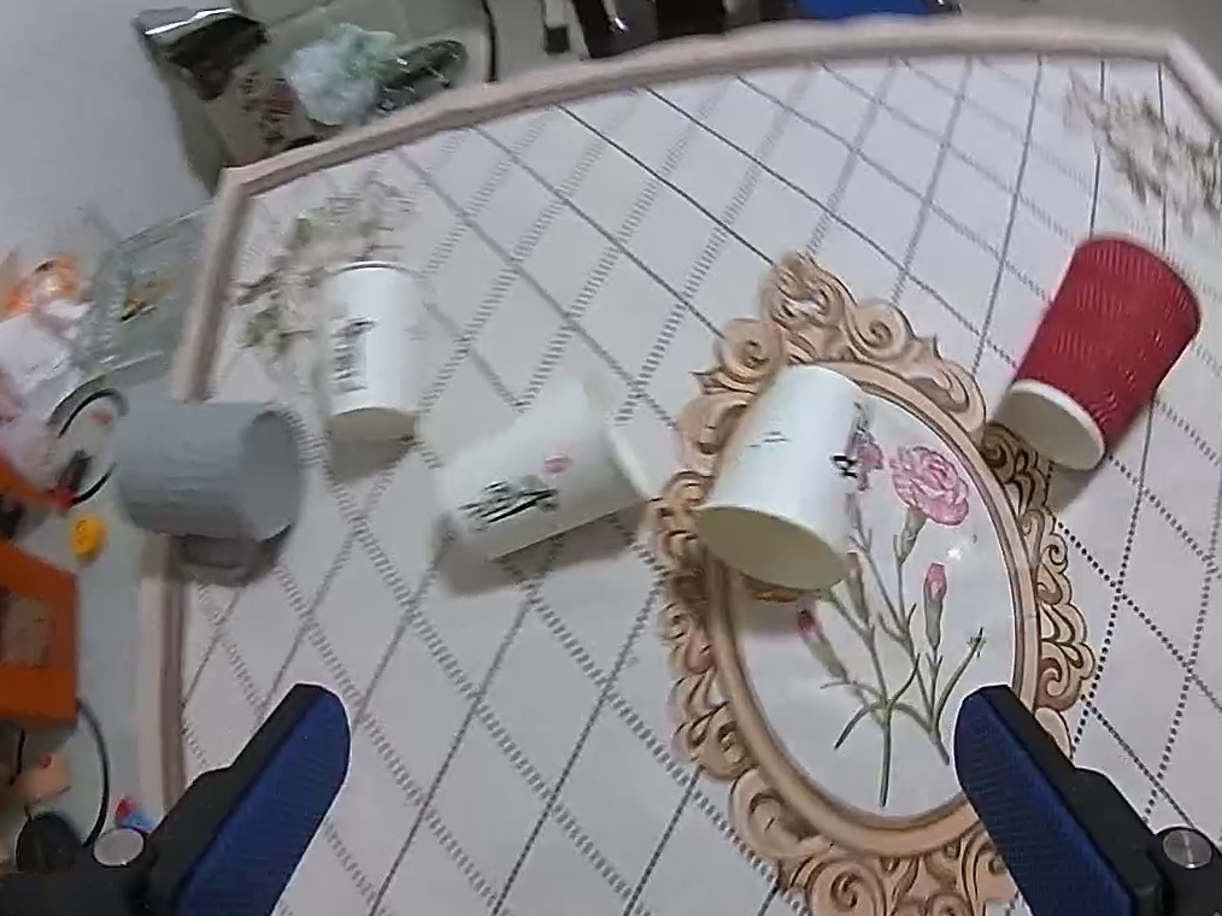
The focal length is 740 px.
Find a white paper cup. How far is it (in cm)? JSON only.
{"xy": [557, 469], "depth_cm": 34.2}
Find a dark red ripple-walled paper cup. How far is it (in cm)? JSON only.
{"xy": [1120, 317], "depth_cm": 32.0}
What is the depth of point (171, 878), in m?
0.065
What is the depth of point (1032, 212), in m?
0.435
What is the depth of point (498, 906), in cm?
32.3
